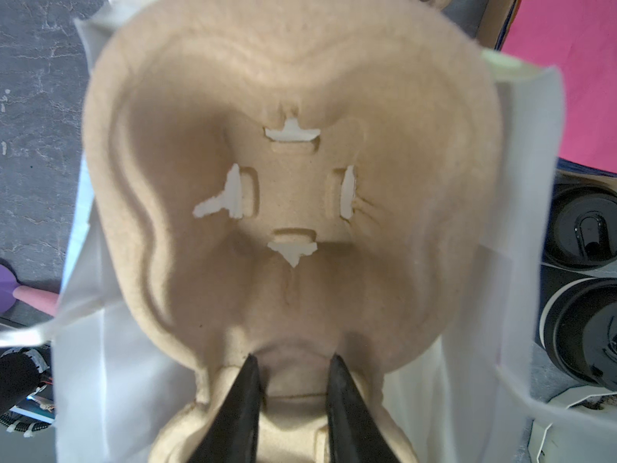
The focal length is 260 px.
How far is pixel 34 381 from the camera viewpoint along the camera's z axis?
337mm

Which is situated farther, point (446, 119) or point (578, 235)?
point (578, 235)

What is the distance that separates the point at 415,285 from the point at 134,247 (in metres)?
0.084

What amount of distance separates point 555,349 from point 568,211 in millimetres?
139

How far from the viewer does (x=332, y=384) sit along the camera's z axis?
0.266ft

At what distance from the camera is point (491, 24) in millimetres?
270

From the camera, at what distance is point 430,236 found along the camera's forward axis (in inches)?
3.02

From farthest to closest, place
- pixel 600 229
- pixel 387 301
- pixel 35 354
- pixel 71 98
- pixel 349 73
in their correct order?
pixel 35 354, pixel 71 98, pixel 600 229, pixel 387 301, pixel 349 73

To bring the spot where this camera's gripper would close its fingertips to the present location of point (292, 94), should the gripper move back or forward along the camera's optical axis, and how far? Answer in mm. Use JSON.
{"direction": "back", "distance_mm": 29}

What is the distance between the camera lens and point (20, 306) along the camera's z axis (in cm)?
35.1

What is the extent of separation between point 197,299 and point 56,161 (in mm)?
393

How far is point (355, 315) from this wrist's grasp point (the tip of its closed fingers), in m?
0.030

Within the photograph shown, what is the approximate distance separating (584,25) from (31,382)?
0.735 metres

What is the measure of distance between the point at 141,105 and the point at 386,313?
94 mm

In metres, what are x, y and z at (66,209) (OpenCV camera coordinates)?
(-0.330, -0.028, 0.333)

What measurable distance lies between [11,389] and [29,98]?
34.5cm

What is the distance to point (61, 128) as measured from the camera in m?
0.317

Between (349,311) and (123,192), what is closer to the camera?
(123,192)

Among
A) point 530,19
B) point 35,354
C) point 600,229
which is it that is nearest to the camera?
point 530,19

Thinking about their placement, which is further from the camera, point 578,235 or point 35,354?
point 35,354

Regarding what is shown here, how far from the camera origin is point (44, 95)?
31.1cm

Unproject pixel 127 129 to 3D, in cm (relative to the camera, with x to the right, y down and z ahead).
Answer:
(-4.5, -2.4, 6.1)

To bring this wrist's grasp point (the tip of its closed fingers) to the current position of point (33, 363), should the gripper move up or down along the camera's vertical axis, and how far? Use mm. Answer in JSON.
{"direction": "down", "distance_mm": 123}

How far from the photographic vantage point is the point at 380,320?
0.094m

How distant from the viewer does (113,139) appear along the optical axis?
6.1cm

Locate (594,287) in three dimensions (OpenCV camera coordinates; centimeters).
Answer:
(23.2, 4.2, 22.8)

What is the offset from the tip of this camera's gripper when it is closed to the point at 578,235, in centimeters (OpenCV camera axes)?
(29.0, -4.3, 19.6)
